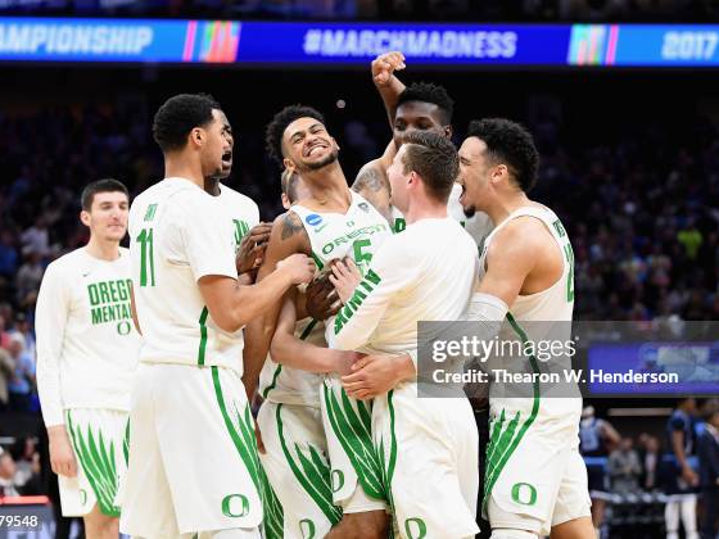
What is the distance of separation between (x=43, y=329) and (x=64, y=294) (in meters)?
0.25

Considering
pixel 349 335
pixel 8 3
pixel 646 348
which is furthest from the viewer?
pixel 8 3

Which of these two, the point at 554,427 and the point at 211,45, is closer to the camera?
the point at 554,427

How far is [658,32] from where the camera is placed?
72.7 ft

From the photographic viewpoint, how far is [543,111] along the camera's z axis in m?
26.8

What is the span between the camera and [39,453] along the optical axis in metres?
12.8

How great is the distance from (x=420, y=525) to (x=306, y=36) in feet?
56.0

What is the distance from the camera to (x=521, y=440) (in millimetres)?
5964

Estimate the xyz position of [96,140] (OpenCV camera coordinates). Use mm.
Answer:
(-4792, -2355, 24048)

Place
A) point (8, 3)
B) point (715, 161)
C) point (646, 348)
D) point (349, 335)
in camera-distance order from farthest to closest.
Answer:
point (715, 161) > point (8, 3) > point (646, 348) > point (349, 335)

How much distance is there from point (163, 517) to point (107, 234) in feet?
9.65

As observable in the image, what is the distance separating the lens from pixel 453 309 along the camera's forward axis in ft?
19.1

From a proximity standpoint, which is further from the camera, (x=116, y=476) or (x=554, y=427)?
(x=116, y=476)

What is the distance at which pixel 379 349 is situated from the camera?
5950 millimetres

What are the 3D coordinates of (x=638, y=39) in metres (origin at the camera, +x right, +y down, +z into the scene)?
(4.66, -3.85, 22.08)

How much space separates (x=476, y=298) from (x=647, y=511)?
10.2 meters

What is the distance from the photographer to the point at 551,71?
2604 centimetres

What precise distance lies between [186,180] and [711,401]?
36.0ft

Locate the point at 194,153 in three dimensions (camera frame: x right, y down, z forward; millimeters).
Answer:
(-753, -531, 6020)

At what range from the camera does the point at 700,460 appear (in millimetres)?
14819

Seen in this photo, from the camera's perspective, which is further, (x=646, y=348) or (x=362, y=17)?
(x=362, y=17)

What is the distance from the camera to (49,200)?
21670 mm

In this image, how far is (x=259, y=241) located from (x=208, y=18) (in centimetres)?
1588
